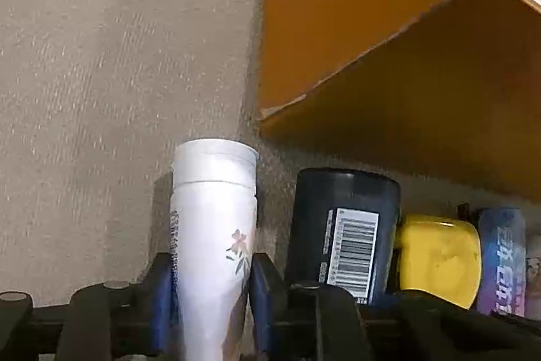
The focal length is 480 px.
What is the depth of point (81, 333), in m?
0.081
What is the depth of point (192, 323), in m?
0.123
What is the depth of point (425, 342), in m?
0.074
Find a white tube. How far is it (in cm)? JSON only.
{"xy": [213, 214], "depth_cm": 12.9}
